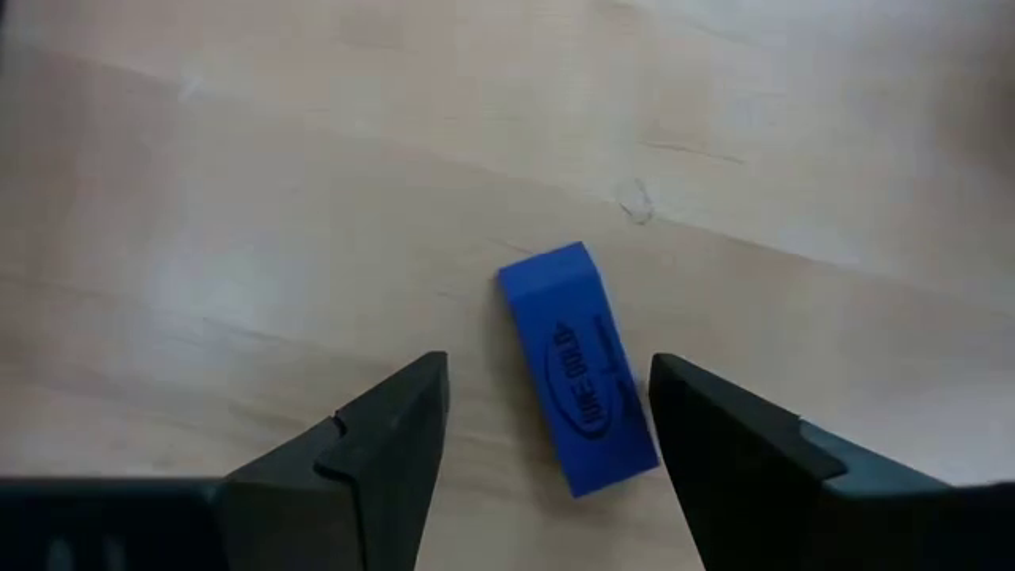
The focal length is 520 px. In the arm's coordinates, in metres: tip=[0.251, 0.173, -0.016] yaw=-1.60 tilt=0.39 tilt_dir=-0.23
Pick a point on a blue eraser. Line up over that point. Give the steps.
Blue eraser: at (579, 373)
Where the gripper would land: (558, 379)
Offset right in the image ~ 0.004 m
Offset up in the image ~ 0.001 m
Image right, in the arm's axes = (cos(yaw), sin(yaw)) = (cos(-1.60), sin(-1.60)) = (-0.029, -1.000)
Image up, in the arm's axes = (-sin(yaw), cos(yaw)) = (1.000, -0.029)
Move = offset right * image right + offset up * image up = 0.004 * (-0.029, -1.000) + 0.001 * (1.000, -0.029) = (0.001, -0.004) m
New position = tip + move = (0.251, 0.173) + (0.001, -0.004) = (0.252, 0.169) m
Distance to move = sqrt(0.001**2 + (-0.004)**2) = 0.004 m
Already lined up (within 0.02 m)? 0.004 < 0.02, so yes
